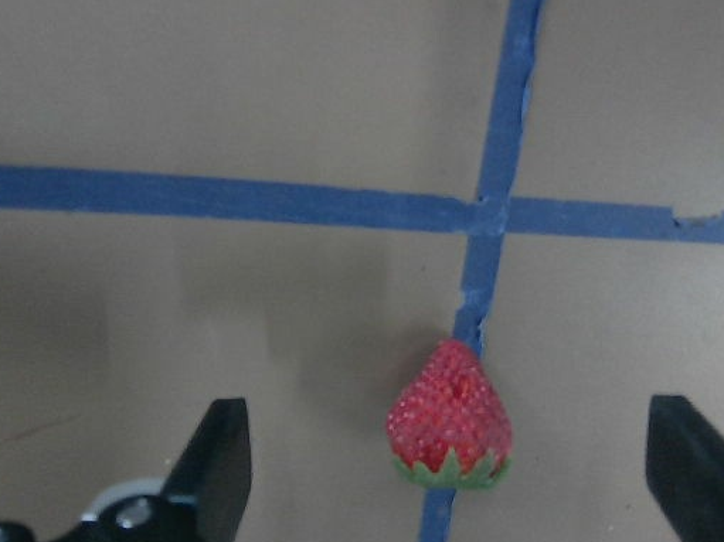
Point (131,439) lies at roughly 171 millimeters from the camera.
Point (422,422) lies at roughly 163 millimeters from the camera.
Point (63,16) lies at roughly 137 millimeters from the camera.
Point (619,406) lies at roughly 198 millimeters from the camera.
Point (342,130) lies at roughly 155 millimeters from the camera.
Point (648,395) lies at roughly 199 millimeters from the camera.
